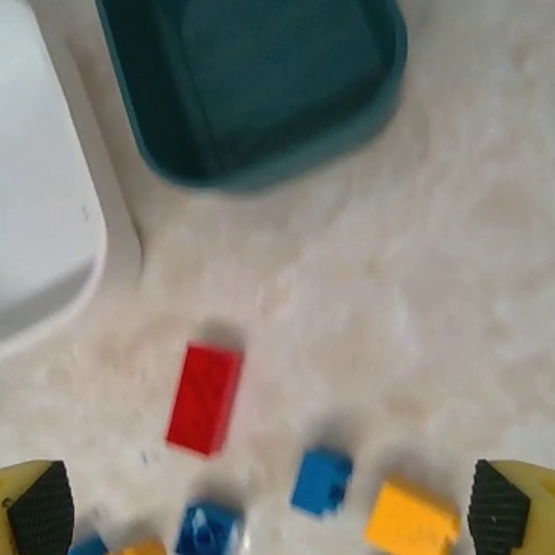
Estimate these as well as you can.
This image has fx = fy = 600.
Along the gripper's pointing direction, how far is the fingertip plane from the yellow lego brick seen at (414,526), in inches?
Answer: 5.7 inches
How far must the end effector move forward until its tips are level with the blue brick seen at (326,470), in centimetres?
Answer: 17.2 centimetres
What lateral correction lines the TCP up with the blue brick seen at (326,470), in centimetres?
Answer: right 3.1 centimetres
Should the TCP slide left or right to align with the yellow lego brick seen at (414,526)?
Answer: right
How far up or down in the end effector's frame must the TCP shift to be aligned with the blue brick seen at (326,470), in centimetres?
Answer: down 16.8 centimetres
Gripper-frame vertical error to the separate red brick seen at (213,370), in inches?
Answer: down 5.6 inches
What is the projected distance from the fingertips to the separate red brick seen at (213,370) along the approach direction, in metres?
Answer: 0.229 metres
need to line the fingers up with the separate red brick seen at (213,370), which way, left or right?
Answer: left
